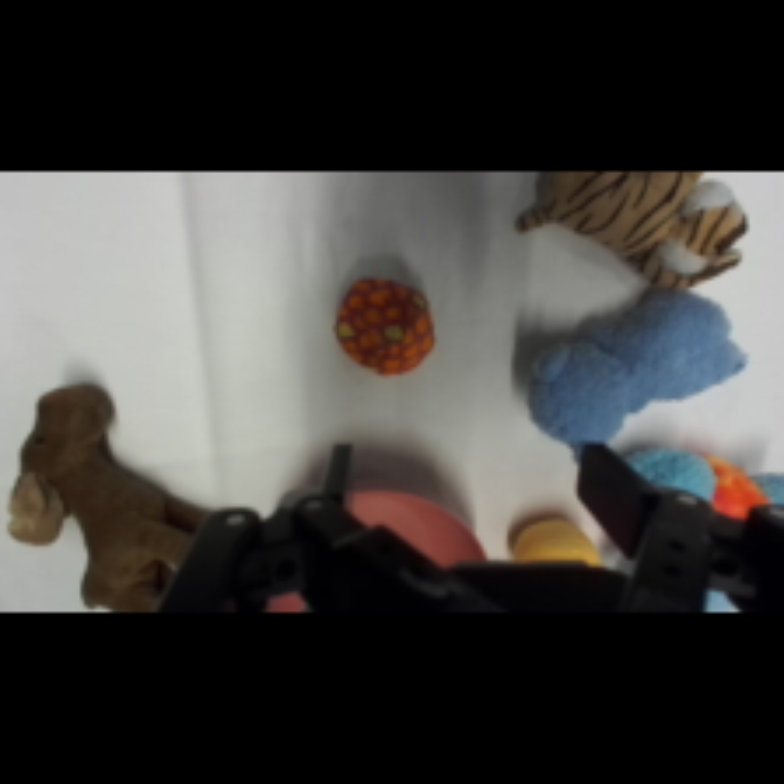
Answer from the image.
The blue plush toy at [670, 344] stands 7cm high.
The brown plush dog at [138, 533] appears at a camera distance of 31cm.
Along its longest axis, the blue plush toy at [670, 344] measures 15cm.
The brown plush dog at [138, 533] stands 6cm high.
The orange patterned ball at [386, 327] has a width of 7cm.
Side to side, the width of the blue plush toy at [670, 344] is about 6cm.
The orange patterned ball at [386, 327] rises 5cm from the table.
